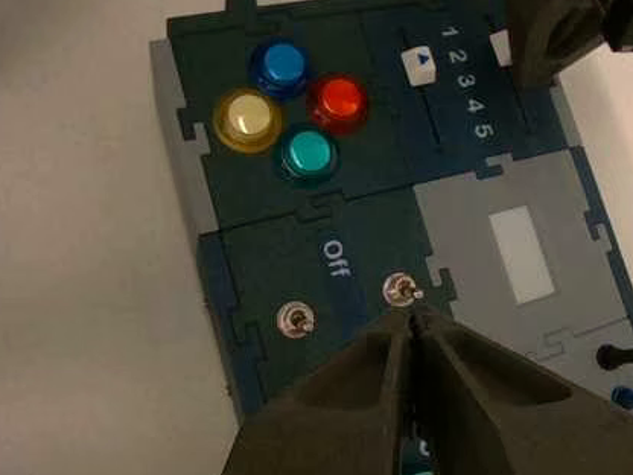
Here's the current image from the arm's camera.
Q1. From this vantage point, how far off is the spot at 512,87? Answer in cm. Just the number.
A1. 35.4

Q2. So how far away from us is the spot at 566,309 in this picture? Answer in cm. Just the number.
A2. 33.5

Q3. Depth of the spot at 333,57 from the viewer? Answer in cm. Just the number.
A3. 33.6

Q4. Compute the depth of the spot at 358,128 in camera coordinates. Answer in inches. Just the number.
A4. 13.0

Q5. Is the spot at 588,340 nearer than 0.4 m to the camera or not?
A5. yep

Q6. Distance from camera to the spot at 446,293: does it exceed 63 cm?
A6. nope

